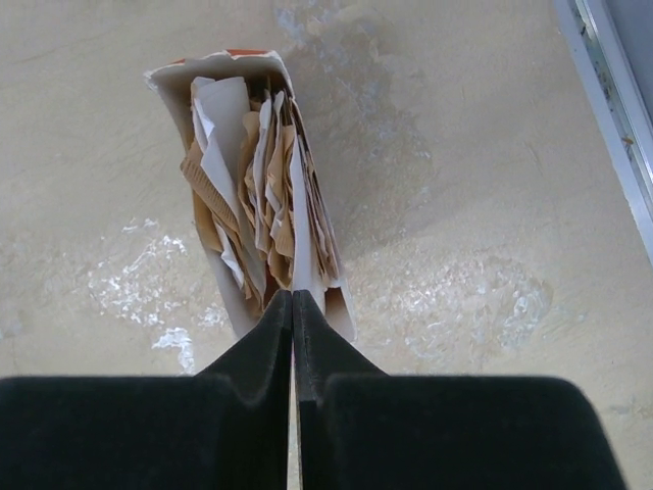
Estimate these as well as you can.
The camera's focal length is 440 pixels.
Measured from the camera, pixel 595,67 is 32.3cm away.
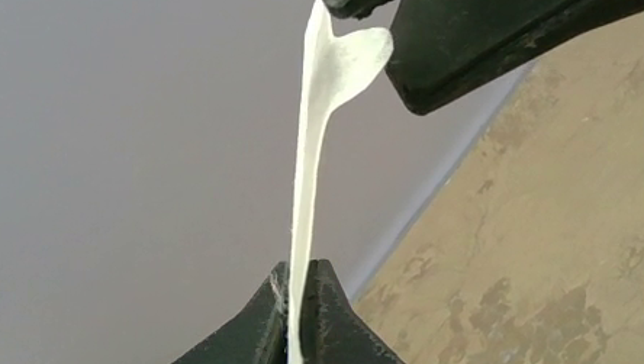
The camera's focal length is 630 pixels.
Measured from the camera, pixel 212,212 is 70.1cm away.
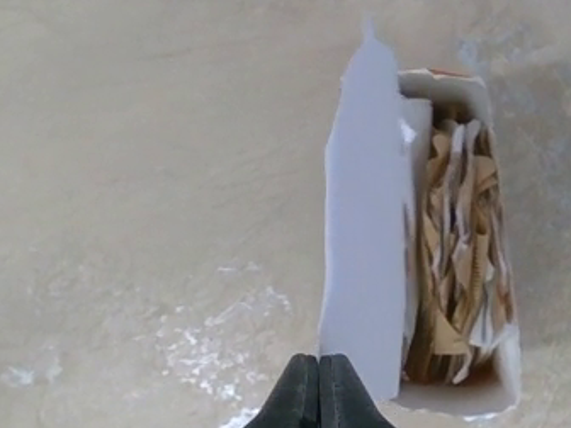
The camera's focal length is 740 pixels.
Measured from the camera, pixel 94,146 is 48.0cm away.
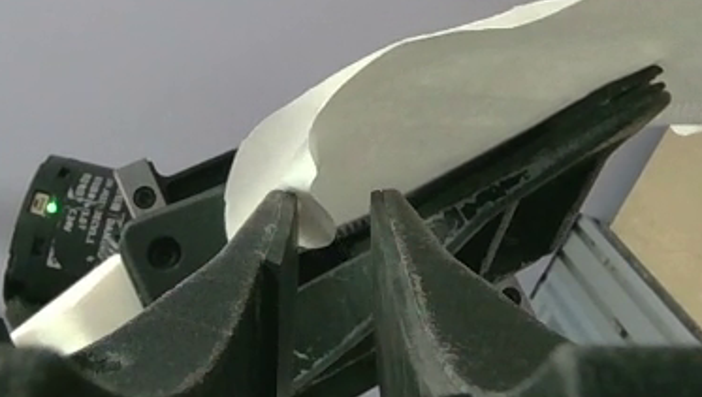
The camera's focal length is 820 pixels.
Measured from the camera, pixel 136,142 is 67.3cm away.
